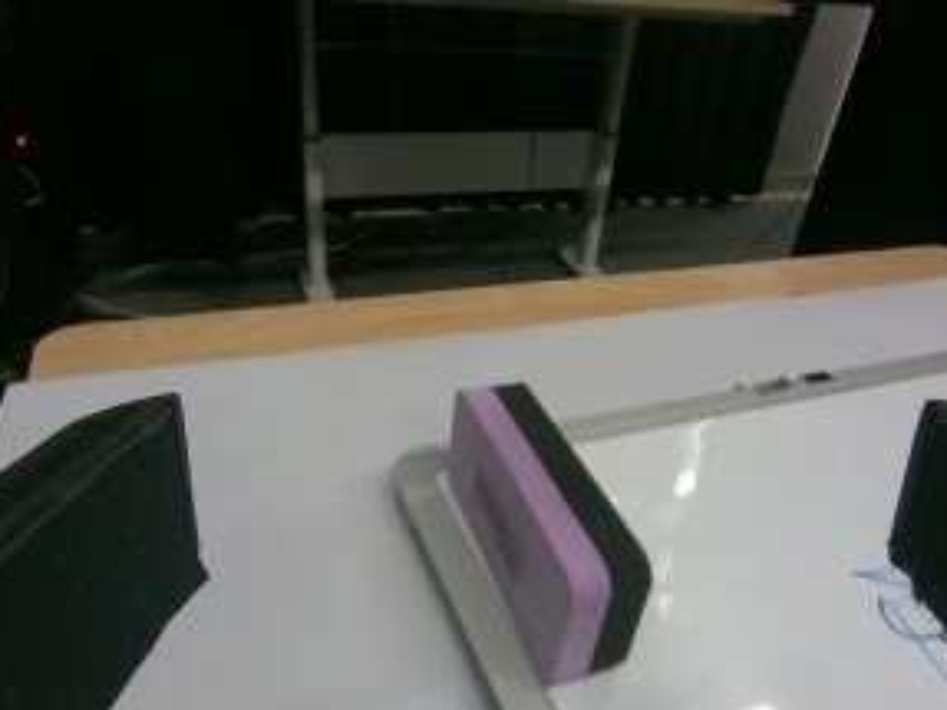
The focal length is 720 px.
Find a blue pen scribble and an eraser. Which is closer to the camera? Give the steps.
Blue pen scribble: at (915, 635), depth ≈ 26.1 cm
Eraser: at (559, 549), depth ≈ 21.2 cm
Compare the depths: 21.2 < 26.1
Answer: eraser
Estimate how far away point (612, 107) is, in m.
1.775
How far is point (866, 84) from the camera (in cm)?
133.1
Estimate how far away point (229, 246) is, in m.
1.673
